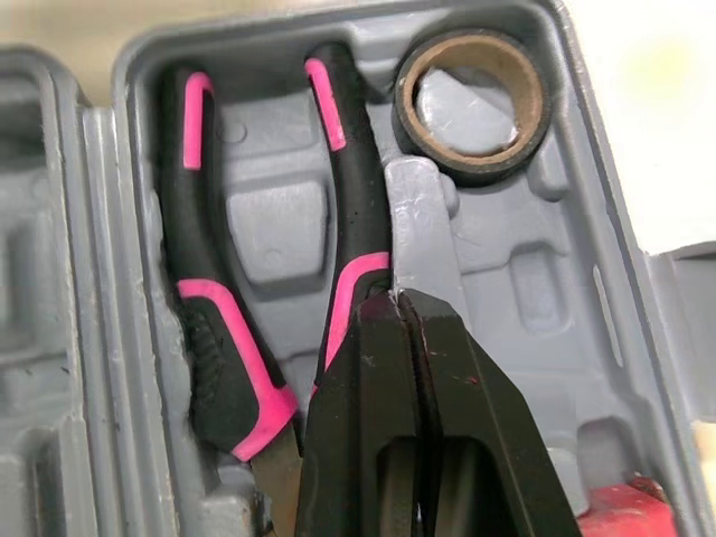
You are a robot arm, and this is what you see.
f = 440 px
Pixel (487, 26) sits 4.7 in from the camera.
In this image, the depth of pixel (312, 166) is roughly 4.7 in.
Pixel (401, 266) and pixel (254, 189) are 1.7 in apart.
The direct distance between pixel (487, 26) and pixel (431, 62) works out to 0.8 in.
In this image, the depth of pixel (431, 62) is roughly 4.7 in.
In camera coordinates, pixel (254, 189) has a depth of 4.6 in.
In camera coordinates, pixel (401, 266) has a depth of 4.3 in.
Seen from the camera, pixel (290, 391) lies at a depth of 4.2 in.
